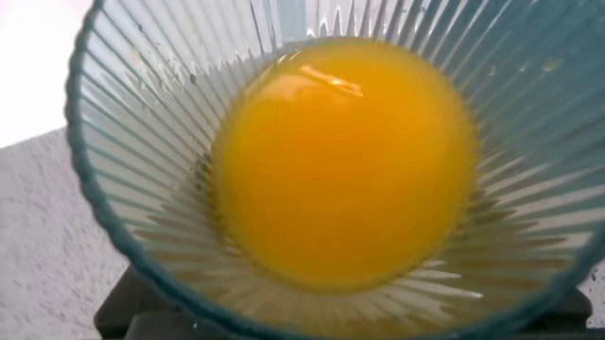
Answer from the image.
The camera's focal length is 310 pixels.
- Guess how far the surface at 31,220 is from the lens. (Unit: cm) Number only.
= 32.2
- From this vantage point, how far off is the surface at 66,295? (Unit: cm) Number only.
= 28.1
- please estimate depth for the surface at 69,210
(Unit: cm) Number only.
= 31.6
